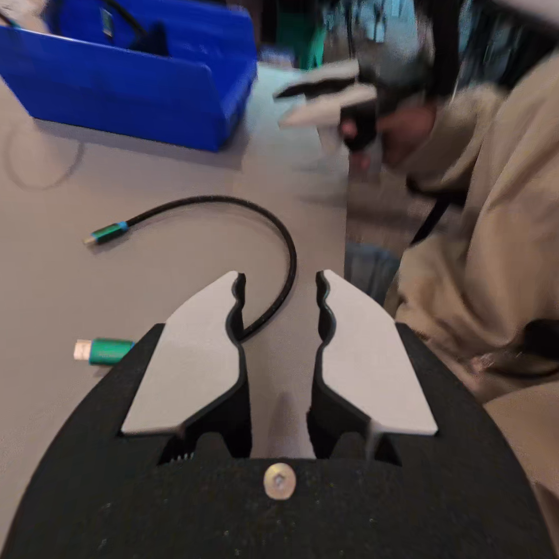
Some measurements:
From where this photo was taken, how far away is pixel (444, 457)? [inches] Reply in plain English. Looking through the camera, pixel (444, 457) is about 2.1in away.
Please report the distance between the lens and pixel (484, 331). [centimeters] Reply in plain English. The distance between the lens and pixel (484, 331) is 24.4cm.
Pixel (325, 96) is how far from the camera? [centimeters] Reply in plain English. The range from the camera to pixel (325, 96) is 33.7cm.
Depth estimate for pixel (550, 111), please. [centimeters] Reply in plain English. Seen from the camera, pixel (550, 111) lies at a depth of 20.9cm.
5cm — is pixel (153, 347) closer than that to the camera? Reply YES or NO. NO
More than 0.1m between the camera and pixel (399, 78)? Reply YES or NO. YES
